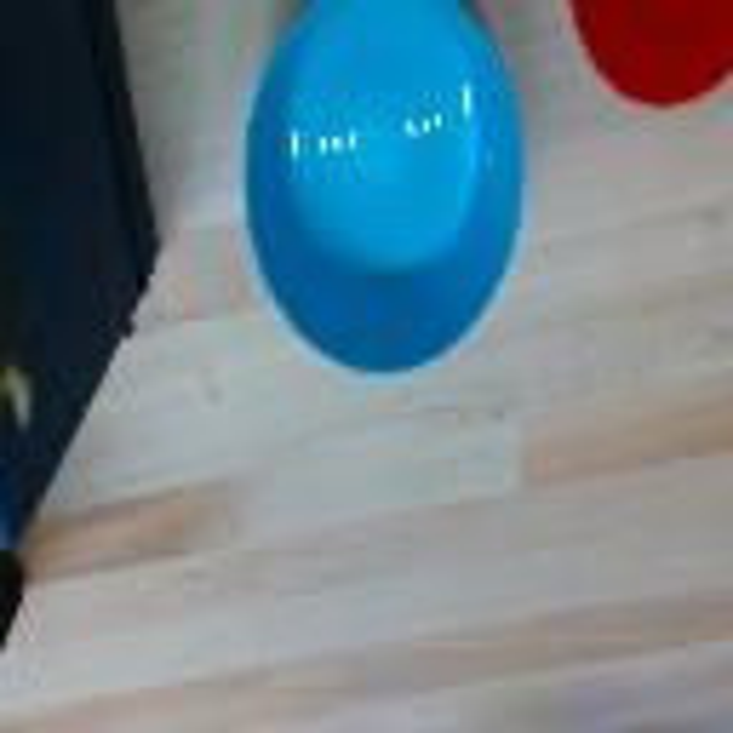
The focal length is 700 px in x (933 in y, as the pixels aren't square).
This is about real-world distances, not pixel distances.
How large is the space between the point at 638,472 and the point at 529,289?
0.112m

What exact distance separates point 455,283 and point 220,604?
0.704ft

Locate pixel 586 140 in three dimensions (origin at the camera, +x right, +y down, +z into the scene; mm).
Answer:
(104, -80, 337)

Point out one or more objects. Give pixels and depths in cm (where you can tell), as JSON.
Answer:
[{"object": "red cup", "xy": [667, 42]}, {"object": "book", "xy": [65, 231]}, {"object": "blue bowl", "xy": [380, 180], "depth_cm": 33.4}]

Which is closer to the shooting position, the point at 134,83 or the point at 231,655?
the point at 134,83

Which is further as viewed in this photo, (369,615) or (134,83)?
(369,615)

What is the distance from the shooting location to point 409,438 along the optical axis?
1.281 feet

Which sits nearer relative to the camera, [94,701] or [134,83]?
[134,83]

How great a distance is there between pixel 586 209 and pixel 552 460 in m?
0.111

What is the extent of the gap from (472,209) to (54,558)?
0.284m

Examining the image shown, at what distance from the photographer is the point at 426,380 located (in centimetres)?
37.8

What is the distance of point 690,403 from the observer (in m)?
0.389

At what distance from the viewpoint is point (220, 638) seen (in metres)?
0.444

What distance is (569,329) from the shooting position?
371 millimetres

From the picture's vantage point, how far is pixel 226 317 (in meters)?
0.360

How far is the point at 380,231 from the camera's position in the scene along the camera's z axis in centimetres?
34.3

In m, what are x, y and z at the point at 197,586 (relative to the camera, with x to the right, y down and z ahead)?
(-0.102, 0.100, 0.428)

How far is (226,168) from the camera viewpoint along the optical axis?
332mm
